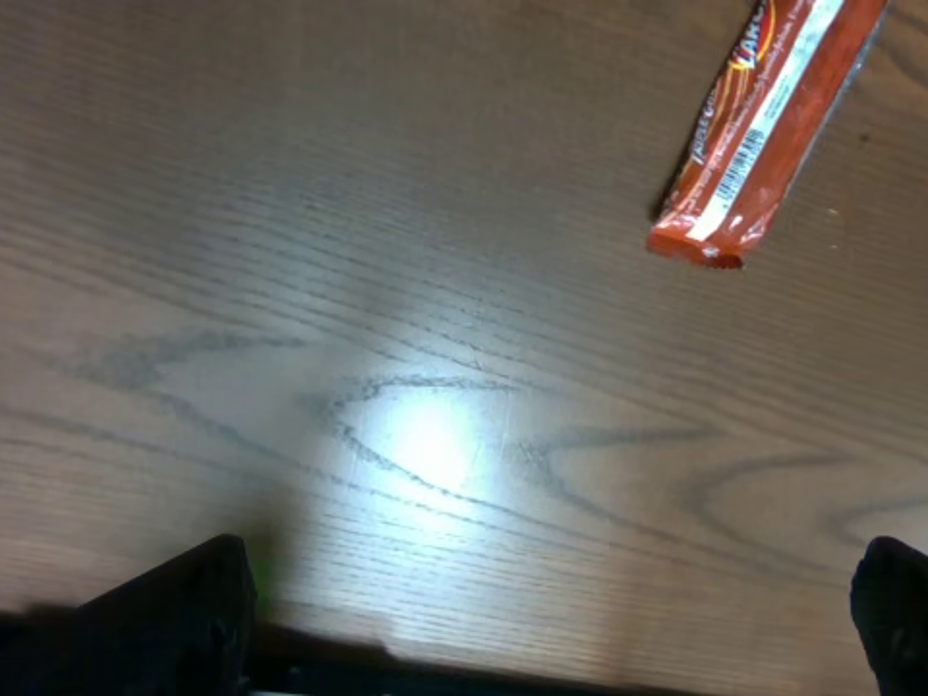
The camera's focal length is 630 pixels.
Lining up with the packet located at (799, 55) — what's the left/right and up/down move for the gripper? Roughly is fine.

right 10 cm, up 7 cm

If I'm looking through this camera, how far away is the packet located at (799, 55)? Roughly is fine.

25 cm

